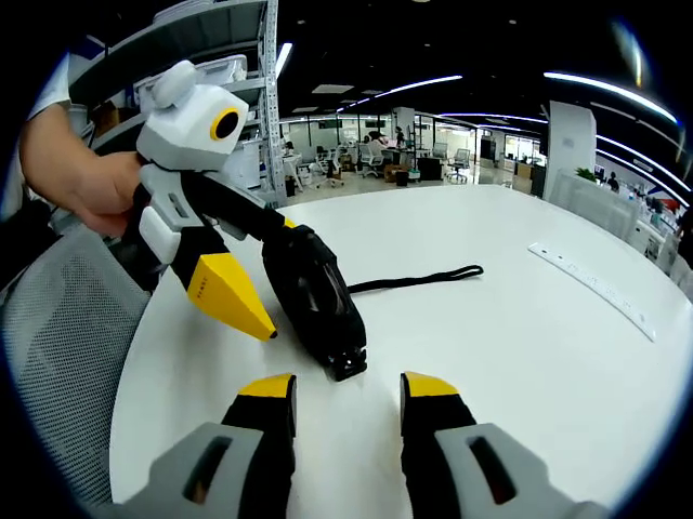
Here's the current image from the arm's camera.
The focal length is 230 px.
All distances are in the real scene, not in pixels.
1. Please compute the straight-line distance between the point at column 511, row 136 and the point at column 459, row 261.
711.6 centimetres
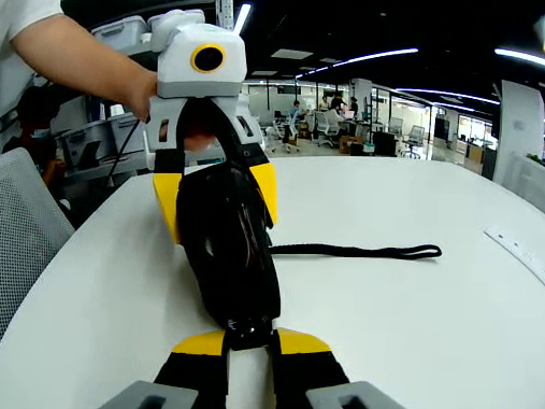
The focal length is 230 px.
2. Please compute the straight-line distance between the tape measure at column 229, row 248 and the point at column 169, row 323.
7.3 centimetres
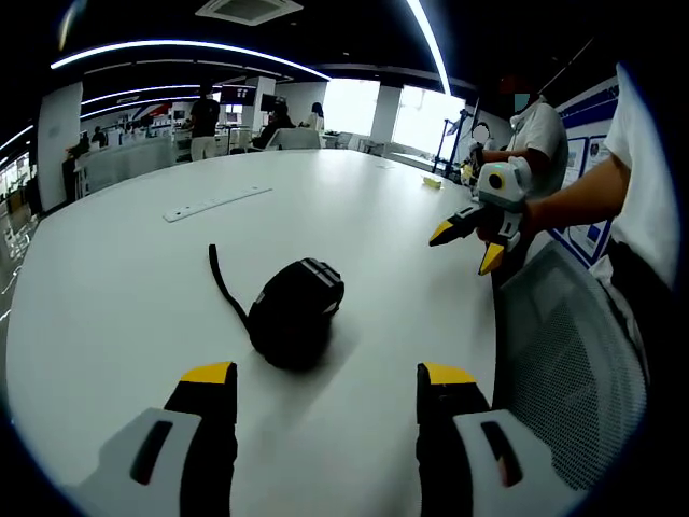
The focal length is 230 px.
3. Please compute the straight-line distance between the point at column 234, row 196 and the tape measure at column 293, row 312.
45.3 centimetres
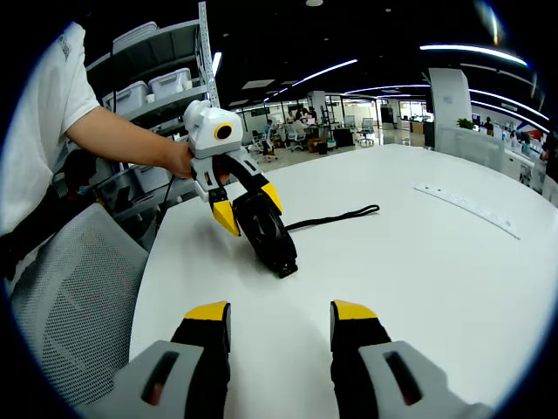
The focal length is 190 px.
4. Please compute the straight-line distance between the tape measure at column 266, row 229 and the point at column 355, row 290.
11.5 centimetres
